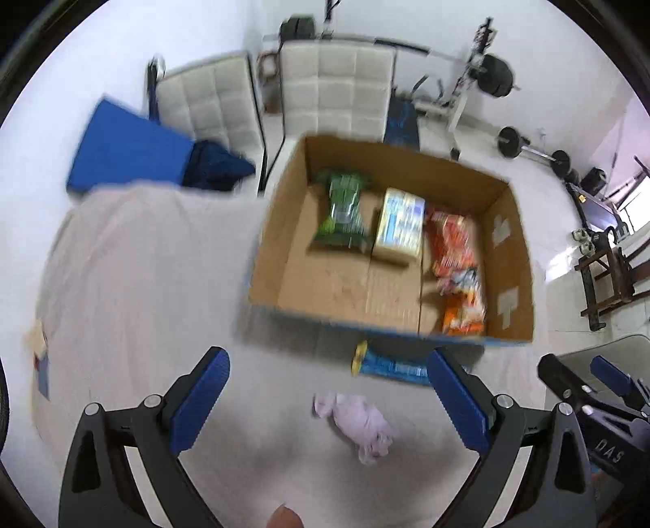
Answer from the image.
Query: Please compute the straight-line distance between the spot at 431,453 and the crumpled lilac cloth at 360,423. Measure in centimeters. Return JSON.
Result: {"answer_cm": 11.9}
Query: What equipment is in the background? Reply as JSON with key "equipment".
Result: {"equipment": "weightlifting gear"}
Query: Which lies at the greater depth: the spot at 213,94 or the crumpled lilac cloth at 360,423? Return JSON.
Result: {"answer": "spot at 213,94"}
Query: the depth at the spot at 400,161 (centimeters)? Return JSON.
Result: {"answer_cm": 32.7}
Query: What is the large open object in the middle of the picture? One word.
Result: Box
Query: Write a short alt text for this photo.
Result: Robot grippers face a covered table holding an open cardboard box of packaged snacks, with a blue packet and a crumpled lilac cloth in front.
